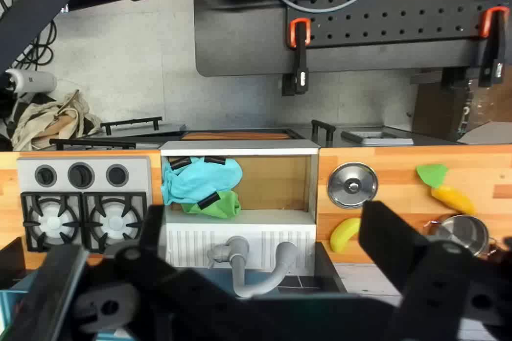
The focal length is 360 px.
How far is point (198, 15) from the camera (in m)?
0.570
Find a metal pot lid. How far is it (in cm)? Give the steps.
Location: (352, 182)
Endpoints: (327, 185), (377, 185)
Span in pixels = 377 - 327 = 50 px
Physical span: about 9.7 cm
Depth = focal length * physical span / span in pixels = 360 * 9.7 / 50 = 69.8 cm
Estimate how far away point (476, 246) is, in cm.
71.1
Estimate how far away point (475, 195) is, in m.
0.709
